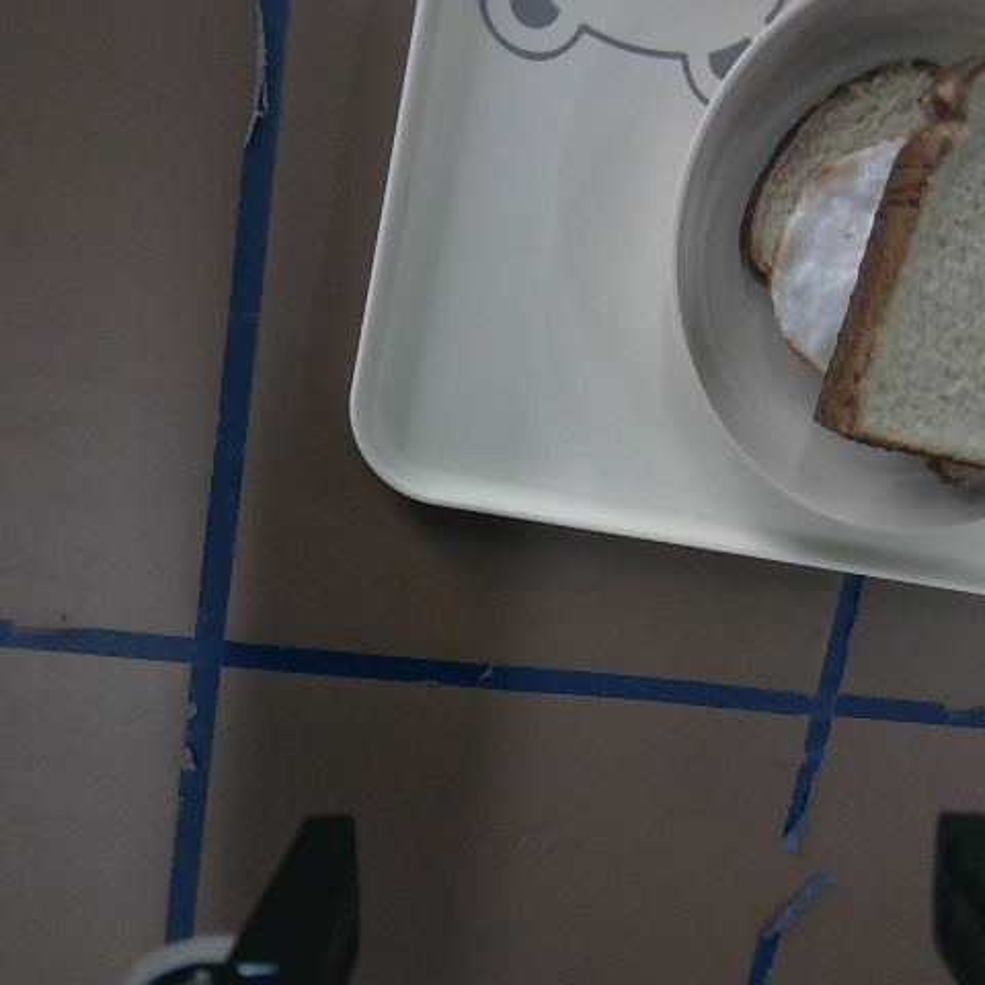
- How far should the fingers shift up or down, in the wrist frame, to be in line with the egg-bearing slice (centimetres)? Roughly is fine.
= up: 13
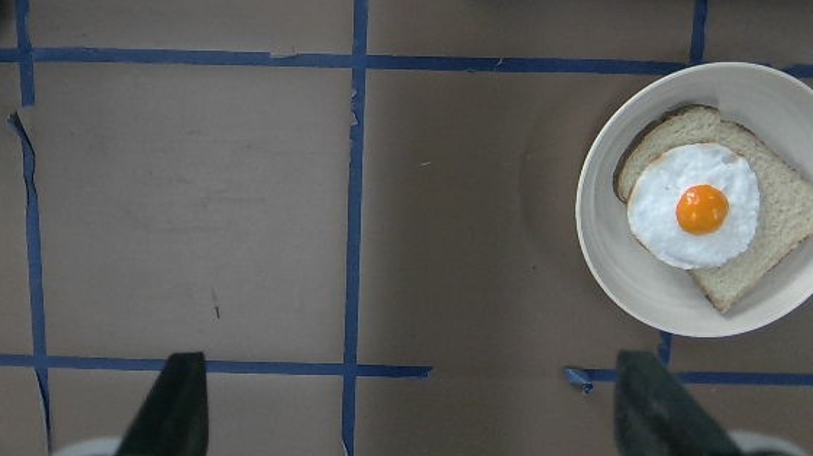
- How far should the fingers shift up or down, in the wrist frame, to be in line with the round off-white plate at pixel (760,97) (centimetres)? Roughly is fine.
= up: 4
